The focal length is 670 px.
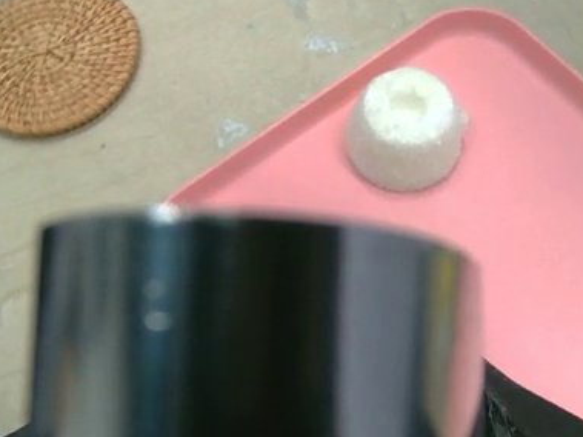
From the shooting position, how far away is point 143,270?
0.251 ft

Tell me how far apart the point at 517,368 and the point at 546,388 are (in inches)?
0.56

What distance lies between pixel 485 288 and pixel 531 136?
8.3 cm

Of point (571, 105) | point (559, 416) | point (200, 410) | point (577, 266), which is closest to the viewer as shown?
point (200, 410)

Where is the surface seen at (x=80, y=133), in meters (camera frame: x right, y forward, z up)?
(-0.108, 0.352, 0.043)

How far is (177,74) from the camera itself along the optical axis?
1.189 feet

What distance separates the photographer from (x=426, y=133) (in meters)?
0.299

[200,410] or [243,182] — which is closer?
[200,410]

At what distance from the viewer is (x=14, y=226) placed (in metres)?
0.332

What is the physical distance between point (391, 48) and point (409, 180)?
74 millimetres

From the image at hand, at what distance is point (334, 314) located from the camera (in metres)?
0.076

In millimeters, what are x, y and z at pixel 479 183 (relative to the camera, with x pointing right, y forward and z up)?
(89, 315, 16)

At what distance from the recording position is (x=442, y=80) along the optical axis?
342mm

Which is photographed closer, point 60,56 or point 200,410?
point 200,410

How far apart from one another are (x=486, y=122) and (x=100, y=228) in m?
0.280

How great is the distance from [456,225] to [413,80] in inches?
2.72

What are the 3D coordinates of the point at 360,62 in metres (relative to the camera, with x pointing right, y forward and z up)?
(0.036, 0.354, 0.080)

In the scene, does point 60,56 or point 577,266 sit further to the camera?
point 60,56

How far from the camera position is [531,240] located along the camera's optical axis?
30.0 cm

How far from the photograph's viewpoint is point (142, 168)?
33.9 cm

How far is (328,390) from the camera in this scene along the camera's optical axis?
0.074 m

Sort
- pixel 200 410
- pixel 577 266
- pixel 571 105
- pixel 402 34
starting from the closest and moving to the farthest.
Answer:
pixel 200 410
pixel 577 266
pixel 571 105
pixel 402 34

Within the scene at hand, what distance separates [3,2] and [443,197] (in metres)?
0.268
